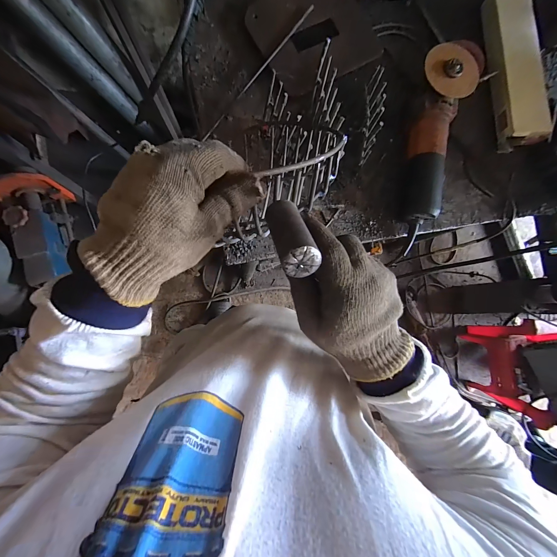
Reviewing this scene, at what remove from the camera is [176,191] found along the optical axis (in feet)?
0.589

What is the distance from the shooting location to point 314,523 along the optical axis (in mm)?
157

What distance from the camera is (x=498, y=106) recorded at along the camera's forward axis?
494 millimetres

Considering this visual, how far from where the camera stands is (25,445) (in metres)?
0.191

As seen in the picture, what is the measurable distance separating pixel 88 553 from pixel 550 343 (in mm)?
1578

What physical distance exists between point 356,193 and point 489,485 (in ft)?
1.380

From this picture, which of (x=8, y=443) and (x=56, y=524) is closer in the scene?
(x=56, y=524)

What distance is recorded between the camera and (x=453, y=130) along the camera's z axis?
51.2 cm

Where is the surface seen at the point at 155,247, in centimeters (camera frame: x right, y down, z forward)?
(-8.6, -2.2, 18.0)

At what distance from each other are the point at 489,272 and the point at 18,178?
212.3cm

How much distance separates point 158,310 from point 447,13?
53.86 inches

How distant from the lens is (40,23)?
2.381 ft

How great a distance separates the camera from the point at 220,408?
0.202 metres

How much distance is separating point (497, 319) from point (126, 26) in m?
2.079

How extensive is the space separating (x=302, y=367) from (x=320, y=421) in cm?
5.9

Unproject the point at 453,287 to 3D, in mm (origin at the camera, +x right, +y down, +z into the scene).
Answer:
(977, 50, 1435)

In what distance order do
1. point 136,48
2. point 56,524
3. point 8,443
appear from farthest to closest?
point 136,48 → point 8,443 → point 56,524

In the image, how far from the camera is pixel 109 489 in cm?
14.5

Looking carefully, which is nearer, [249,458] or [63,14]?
[249,458]

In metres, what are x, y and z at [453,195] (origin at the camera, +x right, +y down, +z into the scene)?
(0.336, -0.159, 0.494)

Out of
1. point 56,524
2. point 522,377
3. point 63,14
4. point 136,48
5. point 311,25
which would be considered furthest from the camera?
point 522,377

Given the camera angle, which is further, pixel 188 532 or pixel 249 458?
pixel 249 458

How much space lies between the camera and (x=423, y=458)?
0.276m
